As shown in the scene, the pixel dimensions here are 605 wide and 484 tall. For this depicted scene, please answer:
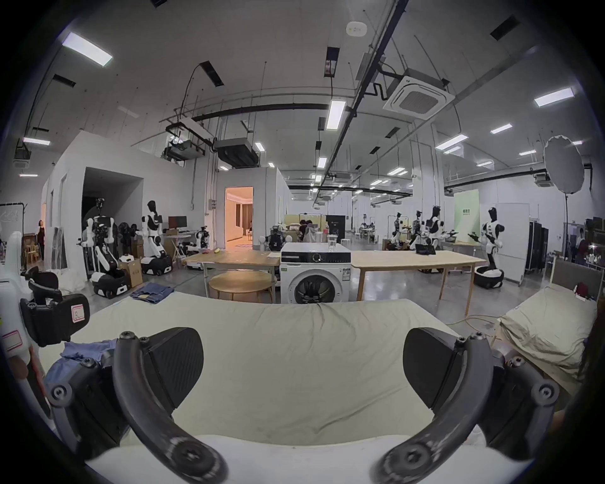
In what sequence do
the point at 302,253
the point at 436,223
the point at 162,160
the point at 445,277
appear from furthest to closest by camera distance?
the point at 162,160, the point at 436,223, the point at 445,277, the point at 302,253

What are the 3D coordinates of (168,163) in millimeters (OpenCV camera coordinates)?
(-4276, -2529, 4328)

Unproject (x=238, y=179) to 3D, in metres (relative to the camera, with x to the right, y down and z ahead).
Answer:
(-2.401, -2.373, 6.223)

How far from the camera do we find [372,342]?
66.1 centimetres

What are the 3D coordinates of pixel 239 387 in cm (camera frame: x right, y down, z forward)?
(-19.7, 45.5, 42.0)

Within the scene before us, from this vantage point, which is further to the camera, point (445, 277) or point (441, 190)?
point (441, 190)

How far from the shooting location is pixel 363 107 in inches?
190.54

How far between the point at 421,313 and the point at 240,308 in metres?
1.094

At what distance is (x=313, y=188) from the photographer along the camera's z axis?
26.309 ft

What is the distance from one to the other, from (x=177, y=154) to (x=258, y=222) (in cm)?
379.8

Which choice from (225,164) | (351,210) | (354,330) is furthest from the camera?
(351,210)

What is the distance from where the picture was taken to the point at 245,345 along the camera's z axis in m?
0.647

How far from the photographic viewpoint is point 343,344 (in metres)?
0.666

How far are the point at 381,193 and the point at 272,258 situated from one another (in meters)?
7.500

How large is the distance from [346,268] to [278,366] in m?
1.038

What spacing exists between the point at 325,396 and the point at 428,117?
4.270m

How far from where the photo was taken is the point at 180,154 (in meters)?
4.560

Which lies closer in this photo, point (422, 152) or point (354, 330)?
point (354, 330)

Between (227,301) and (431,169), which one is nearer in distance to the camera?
(227,301)

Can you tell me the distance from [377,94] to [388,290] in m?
3.733

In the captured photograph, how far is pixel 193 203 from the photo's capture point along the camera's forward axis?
5.495 metres

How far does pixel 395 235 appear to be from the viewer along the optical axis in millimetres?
6052

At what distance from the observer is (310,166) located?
8368 mm
